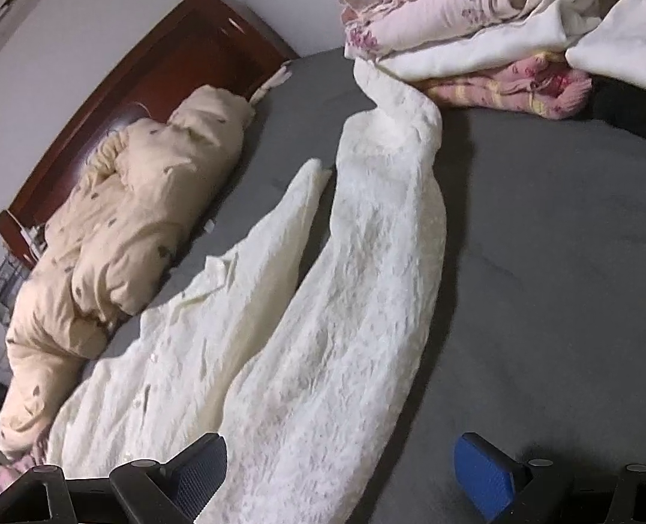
The distance between the camera and the point at <204, 23> comes out to one hundred seventy-three centimetres.
The point at <37, 114> and the point at <540, 316> are two hundred twenty-six centimetres apart.
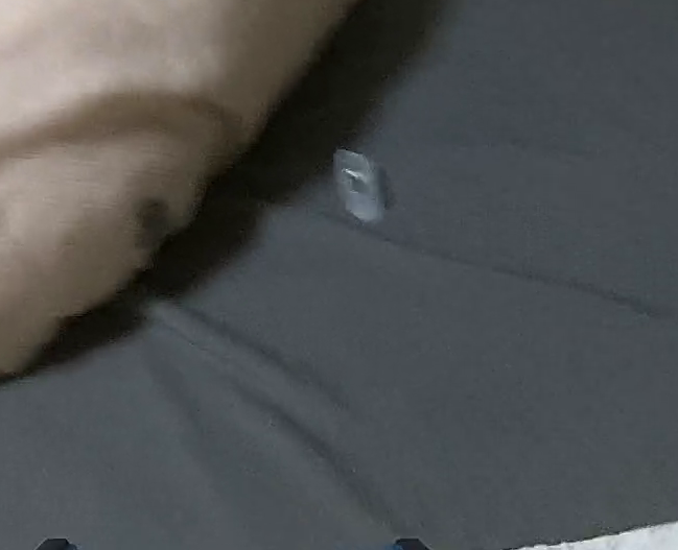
The distance between the camera and the point at <161, 329> comes out to thirty-two centimetres.
The point at <386, 135> and the point at <161, 329> are fourteen centimetres apart.
